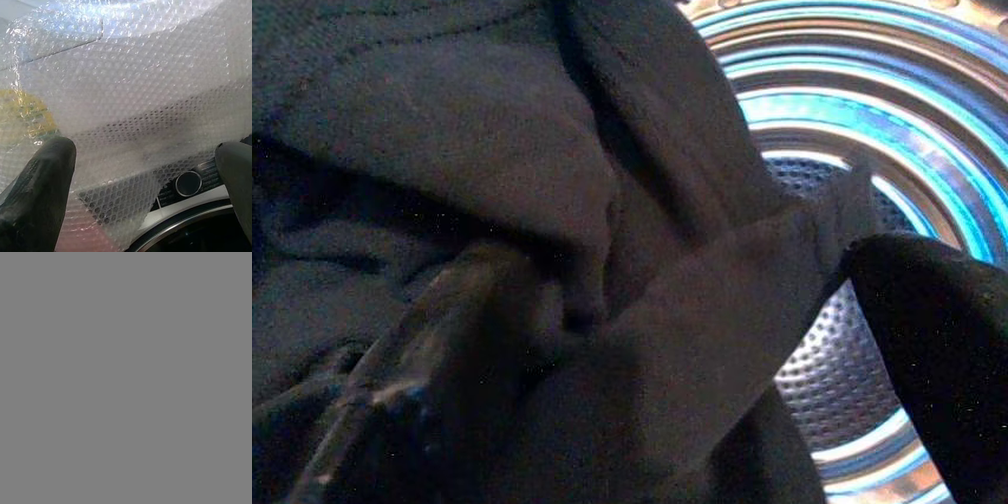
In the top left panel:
viewer distance to the bubble wrap at (130, 88)	23.9cm.
pixel (231, 61) camera range	24.5cm.
pixel (150, 39) distance to camera	21.7cm.
depth at pixel (105, 24)	20.9cm.
pixel (105, 132) distance to camera	26.7cm.
the bubble wrap at (130, 88) / pixel (105, 24) distance	7.2cm.
distance camera to pixel (219, 91)	26.3cm.
